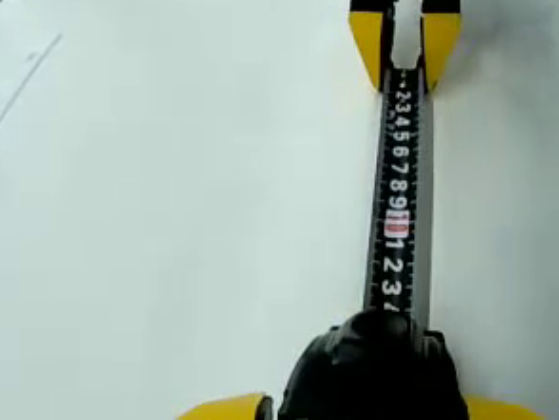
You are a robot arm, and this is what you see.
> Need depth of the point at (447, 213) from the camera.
186 mm.
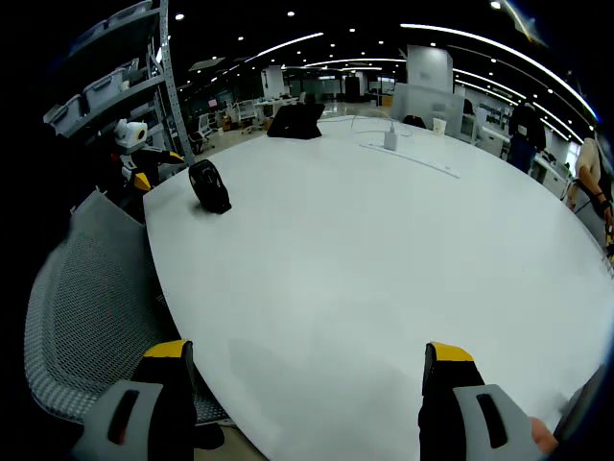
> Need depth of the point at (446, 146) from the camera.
531 mm.
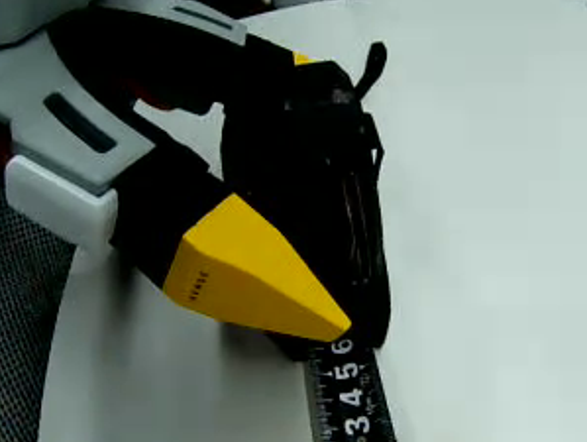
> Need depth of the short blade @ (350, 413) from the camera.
119 mm.
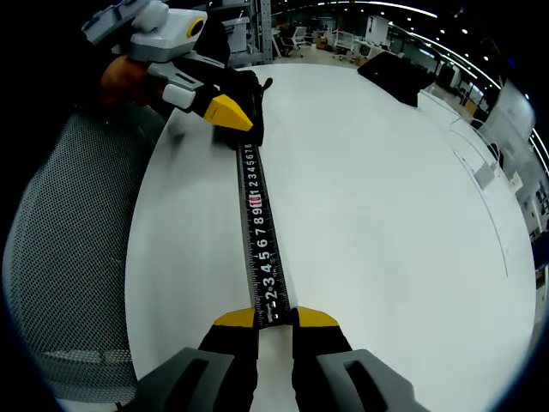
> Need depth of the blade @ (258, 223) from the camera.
135 mm.
